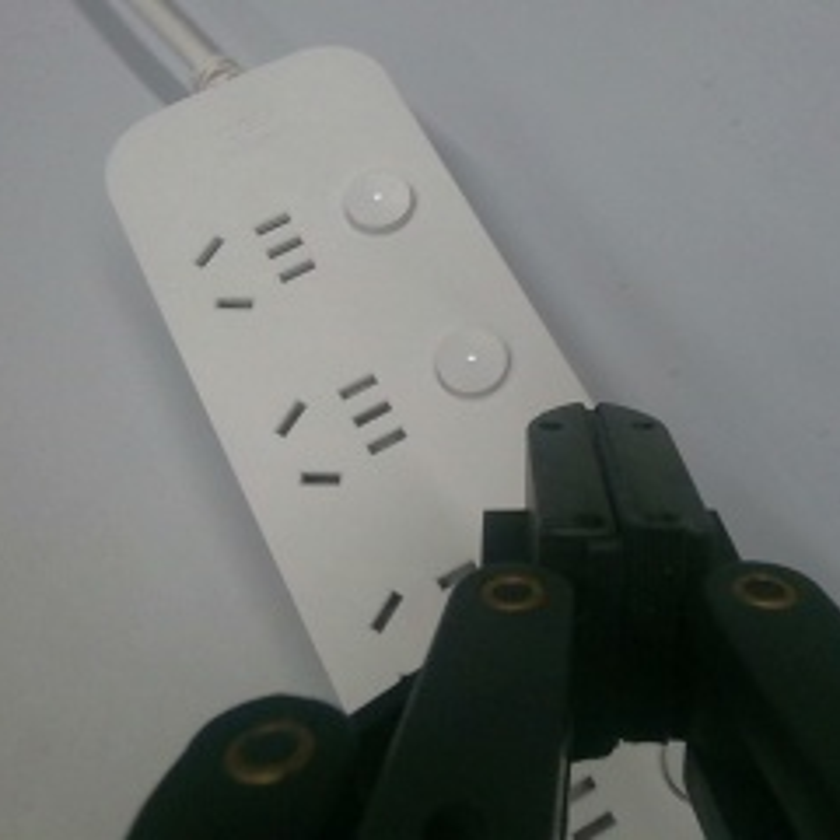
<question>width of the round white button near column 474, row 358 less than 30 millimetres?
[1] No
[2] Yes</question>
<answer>2</answer>
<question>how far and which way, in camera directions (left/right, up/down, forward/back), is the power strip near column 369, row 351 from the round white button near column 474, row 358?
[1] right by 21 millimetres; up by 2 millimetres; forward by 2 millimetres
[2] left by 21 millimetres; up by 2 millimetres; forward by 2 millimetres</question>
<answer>2</answer>
